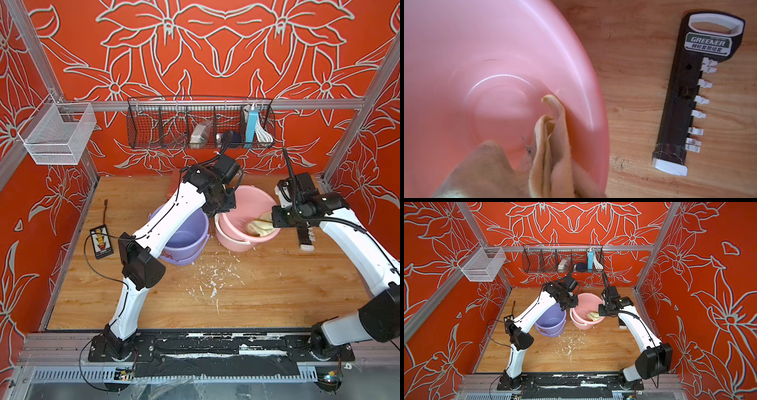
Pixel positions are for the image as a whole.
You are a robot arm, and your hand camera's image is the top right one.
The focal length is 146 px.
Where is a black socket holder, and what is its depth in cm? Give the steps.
Position in the image: (684, 97)
Edge pixels: (677, 175), (716, 11)
Size in pixels = √((716 - 677)² + (175 - 11)²) = 169 px
Actual size ≈ 28.1 cm
Depth = focal length · actual size / size in pixels = 146 · 28.1 / 169 = 24.3 cm
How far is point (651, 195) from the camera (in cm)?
27.1
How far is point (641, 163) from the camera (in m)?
0.275
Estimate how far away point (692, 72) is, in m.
0.259
